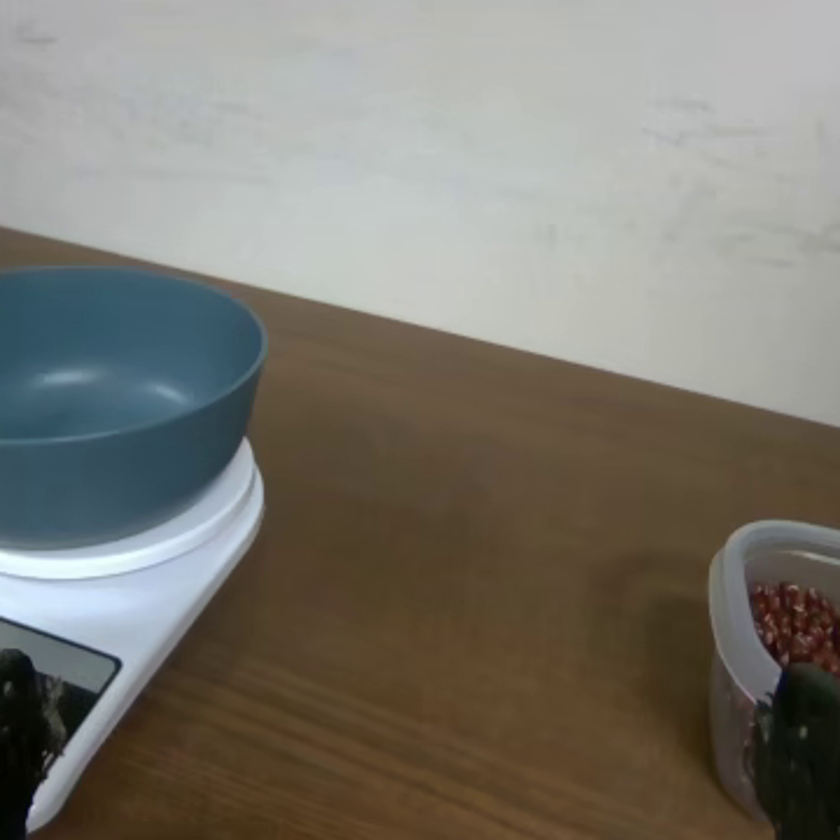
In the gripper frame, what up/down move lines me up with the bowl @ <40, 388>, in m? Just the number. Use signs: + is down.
0.073
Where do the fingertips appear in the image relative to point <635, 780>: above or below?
above
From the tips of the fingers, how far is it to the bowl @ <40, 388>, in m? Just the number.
0.345
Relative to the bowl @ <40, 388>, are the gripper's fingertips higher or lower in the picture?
lower
